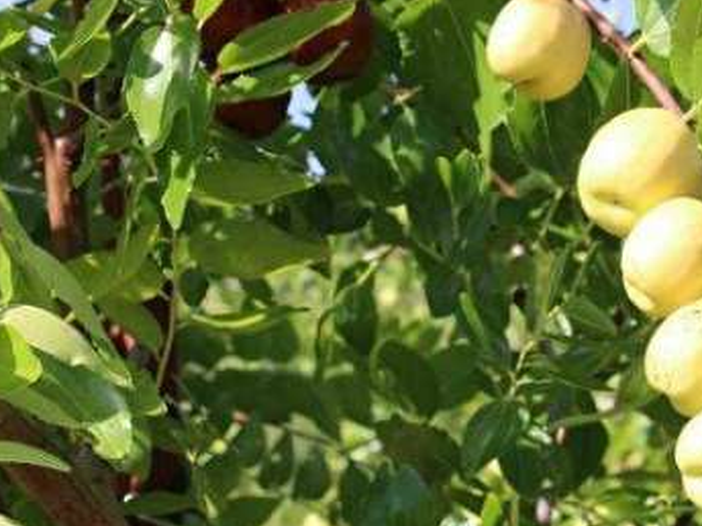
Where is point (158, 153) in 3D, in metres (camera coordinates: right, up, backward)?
(-0.09, 0.05, -0.84)

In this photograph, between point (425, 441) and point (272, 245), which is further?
point (425, 441)

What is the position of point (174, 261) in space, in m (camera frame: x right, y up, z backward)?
(-0.08, 0.00, -0.86)

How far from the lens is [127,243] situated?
0.86 m

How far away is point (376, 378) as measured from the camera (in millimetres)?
1134

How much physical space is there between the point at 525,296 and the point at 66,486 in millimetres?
325

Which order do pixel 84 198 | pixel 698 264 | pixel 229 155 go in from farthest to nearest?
pixel 84 198, pixel 229 155, pixel 698 264

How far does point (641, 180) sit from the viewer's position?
717 millimetres

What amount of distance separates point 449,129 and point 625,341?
21 cm

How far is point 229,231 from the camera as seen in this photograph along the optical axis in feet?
2.95

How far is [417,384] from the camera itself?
1118 mm

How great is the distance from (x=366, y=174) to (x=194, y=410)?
218mm

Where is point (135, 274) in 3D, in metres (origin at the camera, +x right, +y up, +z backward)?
(-0.10, -0.01, -0.89)

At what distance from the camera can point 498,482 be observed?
3.89 feet

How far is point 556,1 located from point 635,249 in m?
0.15

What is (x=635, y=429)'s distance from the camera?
219cm

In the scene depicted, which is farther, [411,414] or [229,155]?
[411,414]

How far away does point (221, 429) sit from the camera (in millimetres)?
1215

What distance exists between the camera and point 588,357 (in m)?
0.90

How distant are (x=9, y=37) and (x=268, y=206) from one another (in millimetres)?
232

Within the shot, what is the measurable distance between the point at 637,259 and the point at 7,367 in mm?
243

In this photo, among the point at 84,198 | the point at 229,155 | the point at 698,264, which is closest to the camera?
the point at 698,264
